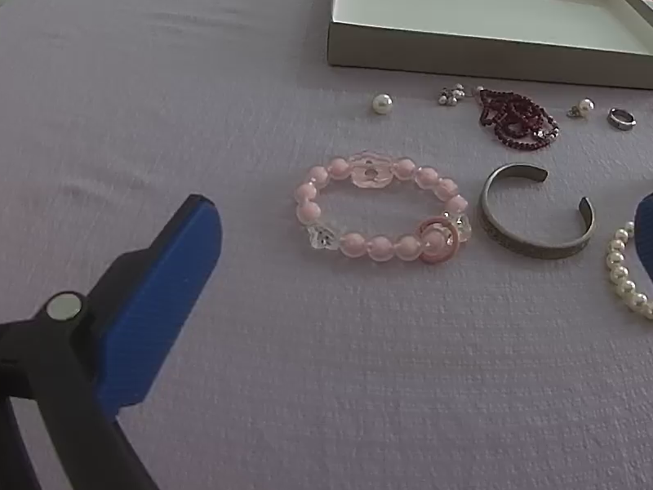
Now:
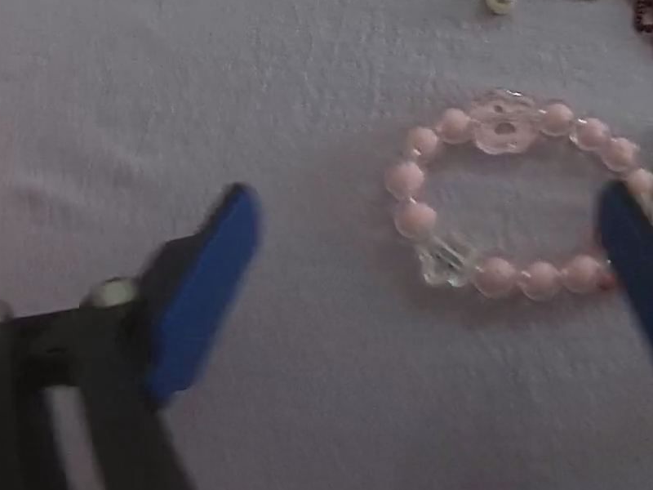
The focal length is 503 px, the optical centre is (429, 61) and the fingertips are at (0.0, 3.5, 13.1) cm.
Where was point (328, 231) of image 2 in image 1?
[257, 220]
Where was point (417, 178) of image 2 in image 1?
[312, 192]
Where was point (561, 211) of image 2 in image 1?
[402, 219]
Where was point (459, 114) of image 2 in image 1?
[342, 162]
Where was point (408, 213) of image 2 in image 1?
[304, 208]
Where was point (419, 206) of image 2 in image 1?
[311, 204]
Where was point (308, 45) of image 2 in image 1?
[256, 126]
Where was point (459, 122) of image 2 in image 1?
[342, 166]
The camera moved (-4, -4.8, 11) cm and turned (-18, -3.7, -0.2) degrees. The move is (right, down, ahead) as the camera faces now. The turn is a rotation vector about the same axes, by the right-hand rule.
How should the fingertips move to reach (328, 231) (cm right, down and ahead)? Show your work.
Same point in image 1: (257, 220)
Lens distortion: noticeable, but triangulation still works here
Corrected for the turn = (257, 220) rotated by (18, 3.7, 0.2) degrees = (299, 55)
Disparity in y = 55 - 231 = -176 px
Pixels from centre = 55 - 61 = -6 px
Depth = (focal length * move down - pixels from centre * move ahead) / disparity = (503 * (-4.8) - (-6) * 11) / (-176) = (-2414.4 - (-66)) / (-176) = -2348.4 / (-176) = 13.3 cm
Right of the camera ≈ -2.8 cm
Down from the camera ≈ 4.8 cm
Offset = (right, down, depth) - fingertips = (-2.8, 4.8, 13.3) - (0.0, 3.5, 13.1) = (-2.8, 1.3, 0.2) cm
Would closing now pinch that exact spot? maybe
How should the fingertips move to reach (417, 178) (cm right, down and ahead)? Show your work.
Same point in image 1: (312, 192)
Lens distortion: small
Corrected for the turn = (312, 192) rotated by (18, 3.7, 0.2) degrees = (349, 30)
Disparity in y = 30 - 178 = -148 px
Pixels from centre = 30 - 61 = -31 px
Depth = (focal length * move down - pixels from centre * move ahead) / disparity = (503 * (-4.8) - (-31) * 11) / (-148) = (-2414.4 - (-341)) / (-148) = -2073.4 / (-148) = 14.0 cm
Right of the camera = (x - centre x) * depth / focal length = (417 - 429) * 14.0 / 503 = -0.3 cm
Down from the camera = (y - centre y) * depth / focal length = (178 - 61) * 14.0 / 503 = 3.3 cm
Offset = (right, down, depth) - fingertips = (-0.3, 3.3, 14.0) - (0.0, 3.5, 13.1) = (-0.3, -0.2, 0.9) cm
Would closing now pinch that exact spot? maybe
